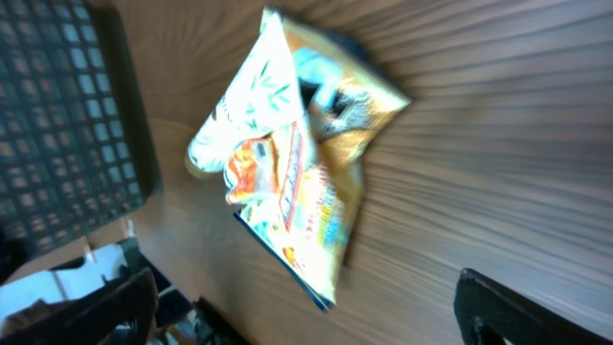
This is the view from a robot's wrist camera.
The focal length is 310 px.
Question: How far to the side of the end effector does the Pantene tube lie?
A: 0.032 m to the right
B: 0.032 m to the left
Answer: B

Question: How far past the fingertips, in the pointing direction, is the Pantene tube?
A: 0.089 m
B: 0.155 m
C: 0.030 m
D: 0.052 m
Answer: B

